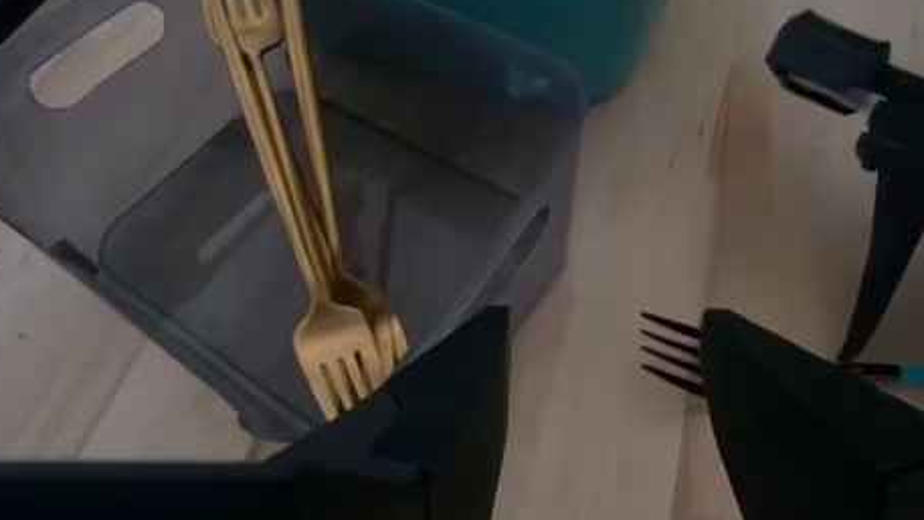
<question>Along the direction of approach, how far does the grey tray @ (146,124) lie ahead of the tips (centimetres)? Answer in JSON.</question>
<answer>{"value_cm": 17.4}</answer>
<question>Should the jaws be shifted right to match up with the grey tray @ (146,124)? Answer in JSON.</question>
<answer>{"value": false}</answer>
